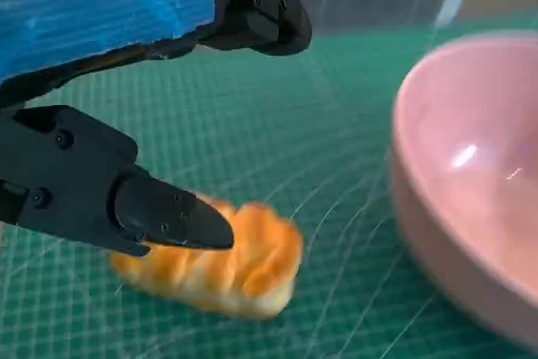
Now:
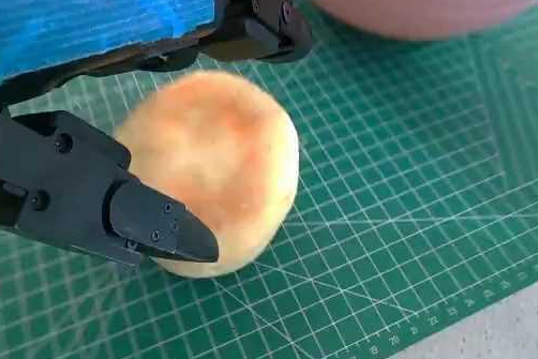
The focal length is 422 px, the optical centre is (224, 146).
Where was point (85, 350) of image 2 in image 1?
out of view
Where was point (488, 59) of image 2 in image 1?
out of view
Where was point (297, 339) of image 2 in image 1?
out of view
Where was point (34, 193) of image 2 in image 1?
on the gripper
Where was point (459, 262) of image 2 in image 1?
out of view
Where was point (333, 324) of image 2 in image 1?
out of view
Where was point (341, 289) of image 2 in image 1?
out of view
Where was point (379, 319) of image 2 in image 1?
out of view
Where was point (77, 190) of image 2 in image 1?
on the gripper
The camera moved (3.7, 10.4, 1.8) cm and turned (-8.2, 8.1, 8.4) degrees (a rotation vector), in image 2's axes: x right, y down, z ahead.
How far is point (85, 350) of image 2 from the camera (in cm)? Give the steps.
Match in image 1: out of view, so can't triangulate
Estimated depth ≈ 16.1 cm
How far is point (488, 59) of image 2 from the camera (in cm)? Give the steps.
Match in image 1: out of view, so can't triangulate
Estimated depth ≈ 25.6 cm
